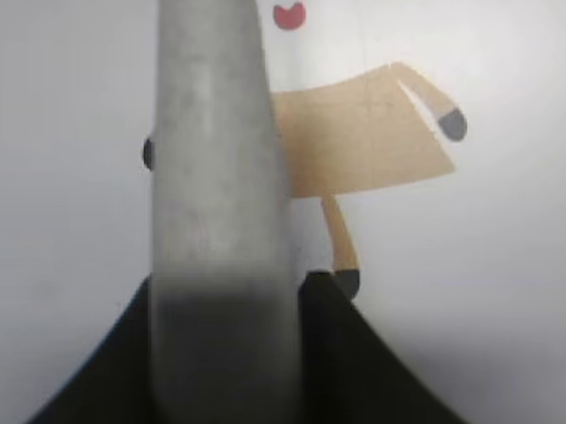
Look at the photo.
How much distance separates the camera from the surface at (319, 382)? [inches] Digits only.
3.8
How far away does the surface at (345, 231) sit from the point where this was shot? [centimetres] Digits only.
14.8
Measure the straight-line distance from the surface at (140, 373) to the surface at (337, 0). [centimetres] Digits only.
9.0
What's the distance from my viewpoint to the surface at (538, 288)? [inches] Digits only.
5.6
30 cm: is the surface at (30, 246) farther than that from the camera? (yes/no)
No.
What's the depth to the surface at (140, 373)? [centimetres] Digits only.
8.9
